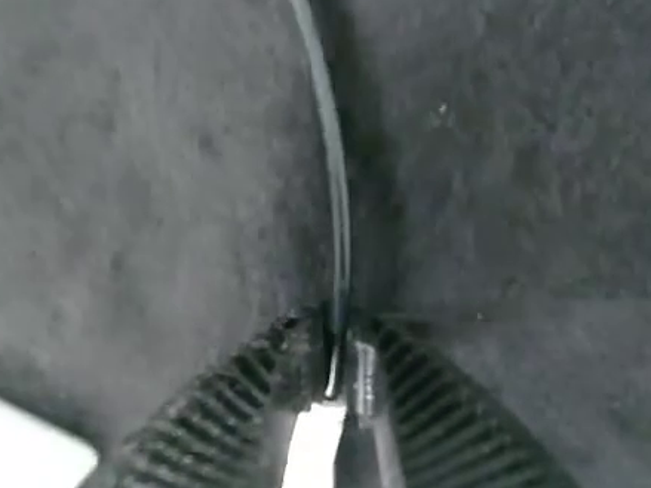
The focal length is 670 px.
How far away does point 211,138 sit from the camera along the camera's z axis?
0.115 m

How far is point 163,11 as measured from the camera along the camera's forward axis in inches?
4.26

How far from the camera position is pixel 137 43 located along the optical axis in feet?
0.365

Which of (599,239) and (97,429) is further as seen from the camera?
(97,429)

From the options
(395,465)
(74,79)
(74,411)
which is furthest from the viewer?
(74,411)

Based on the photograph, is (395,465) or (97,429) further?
(97,429)

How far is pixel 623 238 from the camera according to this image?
0.106 m

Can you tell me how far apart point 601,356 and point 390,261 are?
40 mm

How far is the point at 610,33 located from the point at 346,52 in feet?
0.128

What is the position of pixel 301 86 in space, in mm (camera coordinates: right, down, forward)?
(-4, -25, 108)

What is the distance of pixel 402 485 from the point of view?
9.0 centimetres

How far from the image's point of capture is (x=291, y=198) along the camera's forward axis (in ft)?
0.381

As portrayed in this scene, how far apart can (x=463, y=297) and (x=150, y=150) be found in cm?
6.0

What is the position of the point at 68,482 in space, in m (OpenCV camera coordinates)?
(-0.050, 0.047, 0.137)

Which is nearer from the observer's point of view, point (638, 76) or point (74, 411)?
point (638, 76)

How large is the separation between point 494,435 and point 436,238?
3.4cm

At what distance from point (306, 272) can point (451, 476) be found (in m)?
0.046

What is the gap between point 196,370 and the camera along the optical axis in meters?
0.134

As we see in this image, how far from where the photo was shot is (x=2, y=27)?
11.5 cm

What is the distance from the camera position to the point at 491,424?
97 mm

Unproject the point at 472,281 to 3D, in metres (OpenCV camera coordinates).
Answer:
(0.025, 0.006, 0.115)

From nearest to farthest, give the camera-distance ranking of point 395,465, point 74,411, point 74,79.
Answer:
point 395,465, point 74,79, point 74,411
